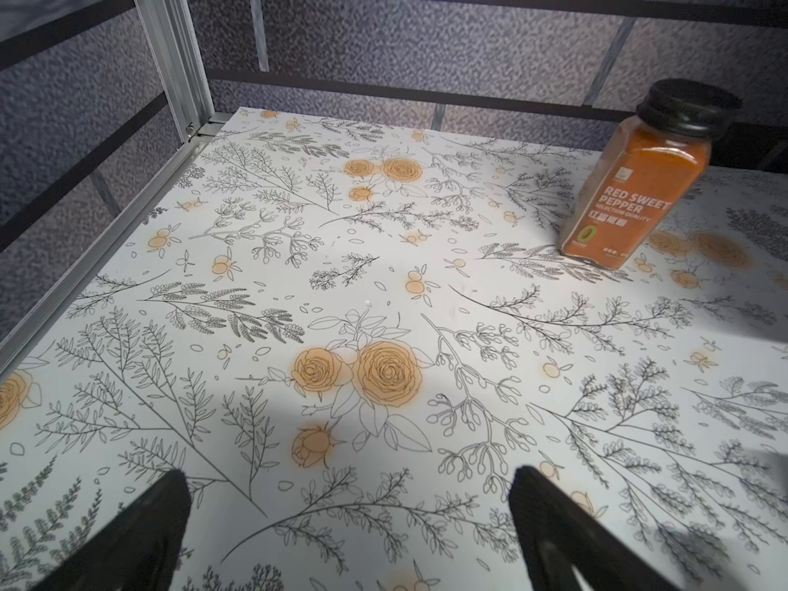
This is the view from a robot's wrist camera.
Input: If the gripper shifted slightly right, as seen from its camera, would its distance to the spice jar become larger or smaller?
Output: Smaller
Input: Is the spice jar less or more of a hazard to an arm working on the left side of the view than to one on the right?
Output: Less
